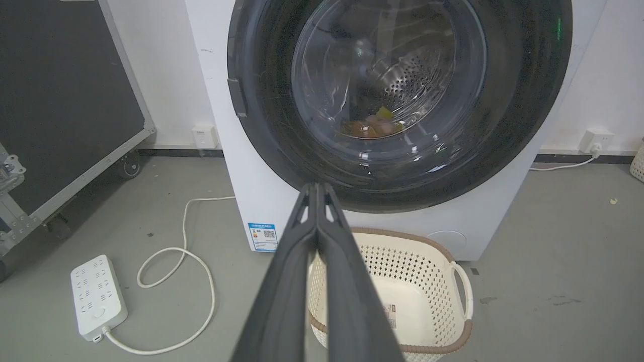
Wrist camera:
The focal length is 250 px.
Of the black wheeled case near (61, 101) and the surface at (473, 86), the more distant from the viewpoint is the black wheeled case near (61, 101).
Of the surface at (170, 165) and the surface at (457, 24), the more distant from the viewpoint is the surface at (170, 165).
Of the surface at (539, 63) and the surface at (253, 268), the more distant from the viewpoint is the surface at (253, 268).
